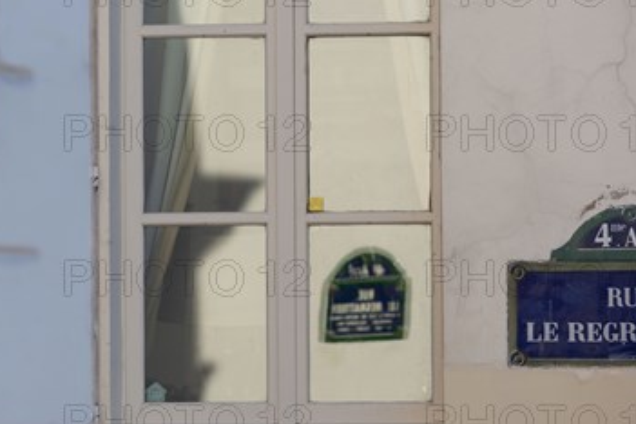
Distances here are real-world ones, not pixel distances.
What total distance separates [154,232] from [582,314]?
1.45m

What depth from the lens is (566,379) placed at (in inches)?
515

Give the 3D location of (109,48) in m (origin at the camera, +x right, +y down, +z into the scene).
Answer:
(-0.67, -0.52, 13.56)

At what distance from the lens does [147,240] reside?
13.6m

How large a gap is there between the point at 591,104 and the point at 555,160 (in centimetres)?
21

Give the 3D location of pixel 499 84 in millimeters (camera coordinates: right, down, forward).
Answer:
(561, -396, 13166)

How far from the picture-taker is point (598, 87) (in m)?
13.2

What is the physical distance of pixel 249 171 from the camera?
13630 millimetres

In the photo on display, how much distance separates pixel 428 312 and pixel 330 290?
319mm

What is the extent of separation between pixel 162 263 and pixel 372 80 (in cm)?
89

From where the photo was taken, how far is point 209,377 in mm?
13547

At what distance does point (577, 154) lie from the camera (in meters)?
13.1

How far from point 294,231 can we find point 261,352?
40cm

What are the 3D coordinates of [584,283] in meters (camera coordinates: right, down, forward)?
(0.82, 0.22, 13.11)

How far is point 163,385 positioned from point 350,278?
690mm

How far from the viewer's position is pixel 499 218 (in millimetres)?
13130

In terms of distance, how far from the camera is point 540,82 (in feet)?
43.3

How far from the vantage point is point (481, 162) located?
13151 millimetres
